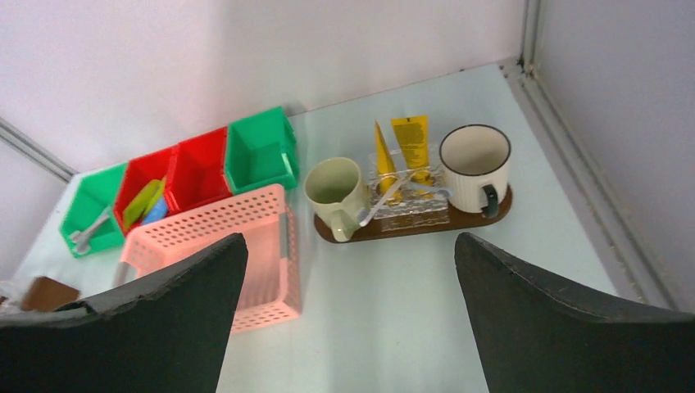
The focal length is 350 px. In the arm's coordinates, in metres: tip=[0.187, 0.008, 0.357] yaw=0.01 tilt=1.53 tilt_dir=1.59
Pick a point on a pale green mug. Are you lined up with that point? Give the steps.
Pale green mug: at (333, 190)
Spot straight below the gripper: (442, 380)
Offset right in the image ≈ -0.120 m
Offset up in the image ≈ 0.265 m
Image right, in the arm's axes = (cos(yaw), sin(yaw)) = (cos(0.01), sin(0.01)) = (1.000, 0.010)
Image up, in the arm's axes = (-sin(yaw), cos(yaw)) = (-0.010, 1.000)
Move = offset right * image right + offset up * image up = -0.120 * (1.000, 0.010) + 0.265 * (-0.010, 1.000) = (-0.123, 0.264) m
New position = tip + move = (0.187, 0.008) + (-0.123, 0.264) = (0.064, 0.272) m
Distance to move = sqrt((-0.123)^2 + 0.264^2) = 0.291 m
Lined up (within 0.02 m)? 0.291 >= 0.02, so no
